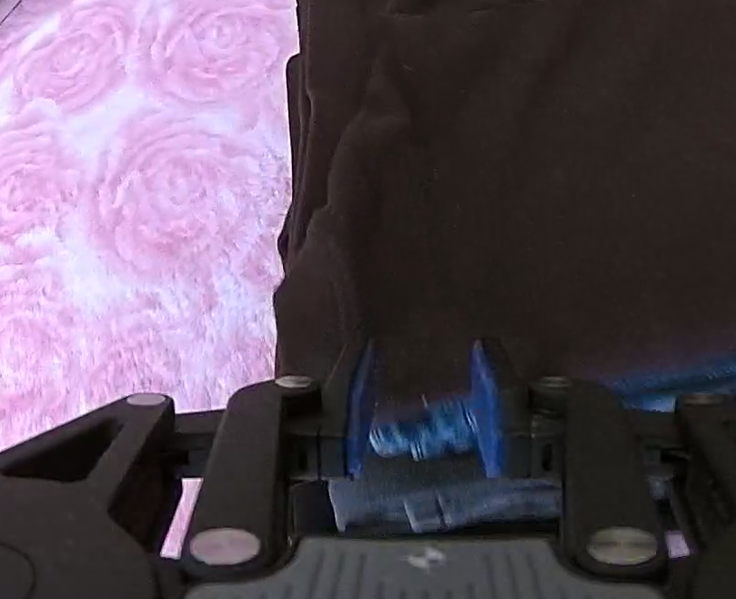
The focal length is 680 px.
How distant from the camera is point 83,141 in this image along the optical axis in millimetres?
484

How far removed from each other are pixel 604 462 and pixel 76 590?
0.203 ft

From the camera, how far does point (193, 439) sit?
9.9 cm

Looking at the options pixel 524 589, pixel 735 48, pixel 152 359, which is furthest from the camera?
pixel 152 359

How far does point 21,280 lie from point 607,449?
0.467 metres

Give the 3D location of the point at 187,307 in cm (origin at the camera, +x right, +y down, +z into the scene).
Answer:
(-11.4, 0.7, 42.6)

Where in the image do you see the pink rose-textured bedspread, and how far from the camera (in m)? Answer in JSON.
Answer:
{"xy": [55, 118], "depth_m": 0.500}

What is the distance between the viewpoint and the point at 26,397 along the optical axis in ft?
1.406

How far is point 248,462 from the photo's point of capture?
84 millimetres

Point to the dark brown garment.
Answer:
(665,118)

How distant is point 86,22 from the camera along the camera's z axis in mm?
544

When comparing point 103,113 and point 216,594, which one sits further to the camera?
point 103,113

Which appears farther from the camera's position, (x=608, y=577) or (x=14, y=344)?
(x=14, y=344)

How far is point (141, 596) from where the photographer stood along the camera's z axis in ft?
0.191

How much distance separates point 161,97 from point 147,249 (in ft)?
0.410

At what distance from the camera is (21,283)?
45.4 cm

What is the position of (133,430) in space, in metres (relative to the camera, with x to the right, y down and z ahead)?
(-0.033, 0.019, 0.091)

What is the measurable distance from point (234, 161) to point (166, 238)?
0.068 m

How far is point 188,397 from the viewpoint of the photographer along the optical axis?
403mm
